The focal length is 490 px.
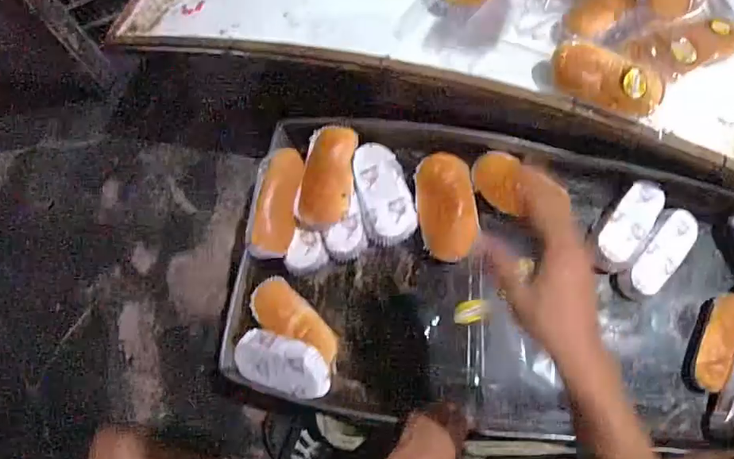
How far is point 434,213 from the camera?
2.083 feet

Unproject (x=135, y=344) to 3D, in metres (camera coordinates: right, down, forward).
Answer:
(-0.459, 0.194, 0.851)

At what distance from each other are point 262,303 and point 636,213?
0.516 m

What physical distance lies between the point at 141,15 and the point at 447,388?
76.8 cm

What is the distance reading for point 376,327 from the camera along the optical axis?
640 mm

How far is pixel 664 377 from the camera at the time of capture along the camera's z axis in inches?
21.81

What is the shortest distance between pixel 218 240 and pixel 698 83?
817mm

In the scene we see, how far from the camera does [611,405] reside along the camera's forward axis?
0.285 metres

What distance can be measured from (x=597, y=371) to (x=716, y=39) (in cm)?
54.5

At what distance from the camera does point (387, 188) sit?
2.141ft

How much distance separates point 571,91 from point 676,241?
0.840 ft

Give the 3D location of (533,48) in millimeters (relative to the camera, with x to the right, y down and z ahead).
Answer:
(199, -241, 580)

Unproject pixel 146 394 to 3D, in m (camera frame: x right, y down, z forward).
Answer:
(-0.423, 0.274, 0.803)

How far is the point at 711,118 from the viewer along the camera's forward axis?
20.89 inches

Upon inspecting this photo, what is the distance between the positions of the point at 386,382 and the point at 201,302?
398mm

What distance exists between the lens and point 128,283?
903 millimetres

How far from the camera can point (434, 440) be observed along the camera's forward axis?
0.463 m

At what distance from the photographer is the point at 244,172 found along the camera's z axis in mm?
890
